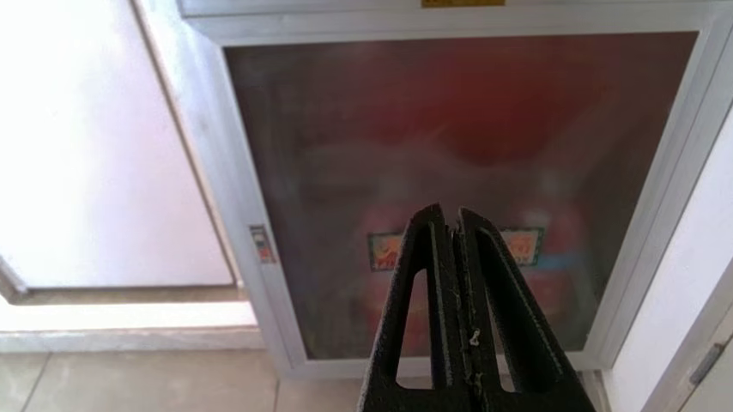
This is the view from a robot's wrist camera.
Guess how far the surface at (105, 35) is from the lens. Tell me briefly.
0.918 meters or so.
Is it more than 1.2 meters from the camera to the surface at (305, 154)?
nope
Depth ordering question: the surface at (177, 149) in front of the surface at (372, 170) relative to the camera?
nope
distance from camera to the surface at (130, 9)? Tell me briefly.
0.889 meters.
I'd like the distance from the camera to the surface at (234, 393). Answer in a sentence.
It's about 1.336 meters away.
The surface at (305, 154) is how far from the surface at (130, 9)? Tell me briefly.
0.370 meters
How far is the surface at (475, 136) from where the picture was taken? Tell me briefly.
Maybe 0.750 meters.
